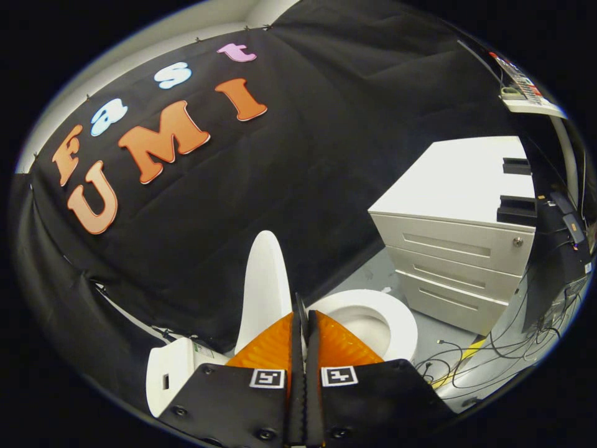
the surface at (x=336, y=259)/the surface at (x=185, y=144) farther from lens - The surface at (x=336, y=259).
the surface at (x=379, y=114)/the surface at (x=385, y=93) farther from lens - The surface at (x=379, y=114).
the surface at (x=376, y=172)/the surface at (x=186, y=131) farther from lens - The surface at (x=376, y=172).
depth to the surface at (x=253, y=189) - 1.038 metres.
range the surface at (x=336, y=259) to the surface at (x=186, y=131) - 1.360 metres.
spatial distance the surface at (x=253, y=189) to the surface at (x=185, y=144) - 0.466 metres.
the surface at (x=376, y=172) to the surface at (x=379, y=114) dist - 0.510 metres.
